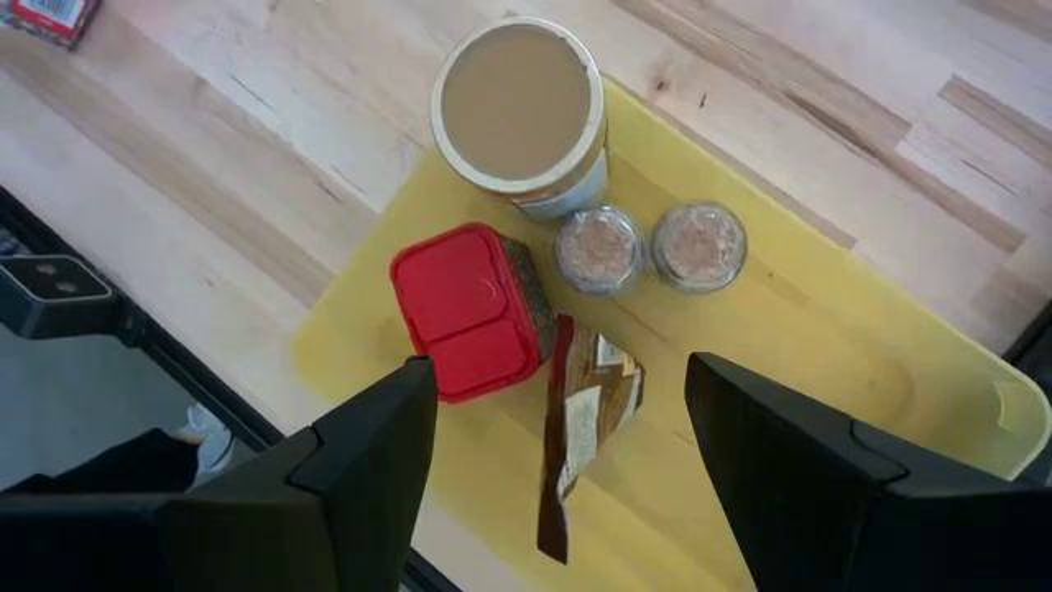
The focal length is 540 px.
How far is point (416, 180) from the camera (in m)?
0.29
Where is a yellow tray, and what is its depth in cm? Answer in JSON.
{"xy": [822, 362], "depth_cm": 26.2}
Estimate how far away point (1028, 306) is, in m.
0.24
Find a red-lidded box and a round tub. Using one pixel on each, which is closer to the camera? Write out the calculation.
Red-lidded box: at (469, 313), depth: about 20.9 cm
Round tub: at (518, 107), depth: about 17.7 cm
Depths: 17.7 < 20.9
Answer: round tub
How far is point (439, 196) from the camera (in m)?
0.29
